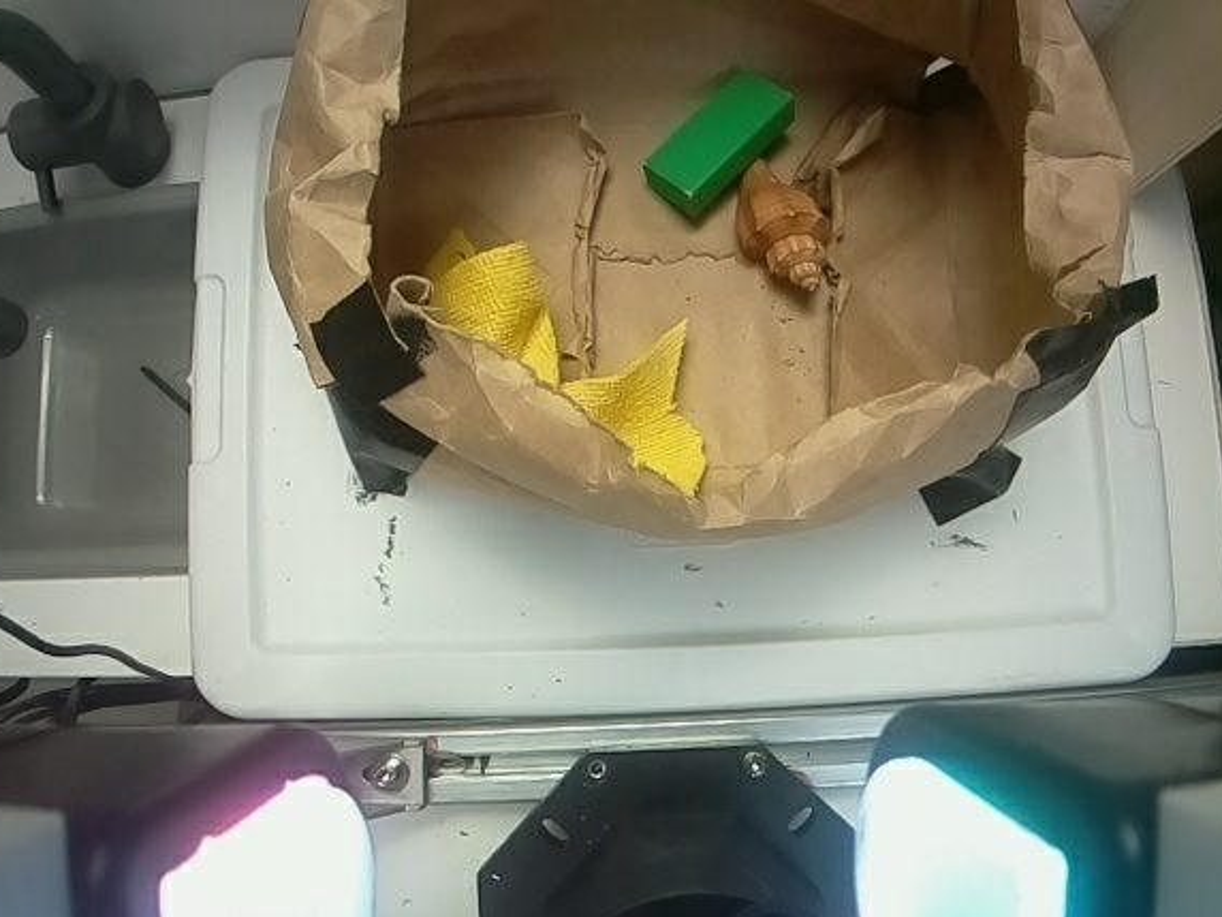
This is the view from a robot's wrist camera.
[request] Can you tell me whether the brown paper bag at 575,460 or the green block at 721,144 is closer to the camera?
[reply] the brown paper bag
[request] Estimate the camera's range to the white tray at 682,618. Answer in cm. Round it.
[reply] around 29cm
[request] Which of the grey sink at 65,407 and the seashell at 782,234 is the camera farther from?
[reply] the grey sink
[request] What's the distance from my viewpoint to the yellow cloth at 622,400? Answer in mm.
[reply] around 261mm
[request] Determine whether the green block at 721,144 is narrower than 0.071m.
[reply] yes
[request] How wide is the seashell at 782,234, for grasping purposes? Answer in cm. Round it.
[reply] around 3cm
